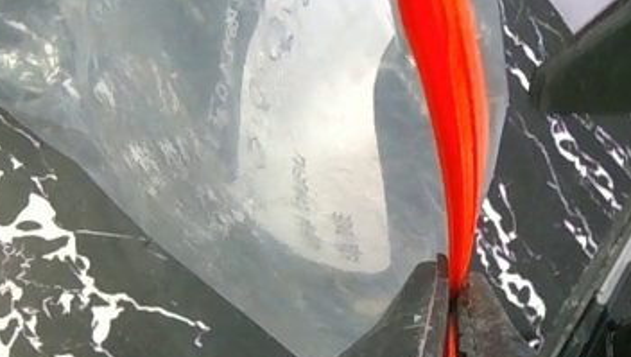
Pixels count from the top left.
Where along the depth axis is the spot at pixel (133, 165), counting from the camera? 15.1 inches.
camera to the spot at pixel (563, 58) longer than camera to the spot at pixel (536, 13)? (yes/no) No.
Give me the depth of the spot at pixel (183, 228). 15.1 inches.
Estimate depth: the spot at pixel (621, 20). 8.0 inches.
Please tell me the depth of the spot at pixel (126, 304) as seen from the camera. 14.0 inches.
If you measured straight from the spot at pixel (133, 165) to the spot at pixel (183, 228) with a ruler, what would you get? 1.5 inches.
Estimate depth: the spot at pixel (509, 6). 24.9 inches.
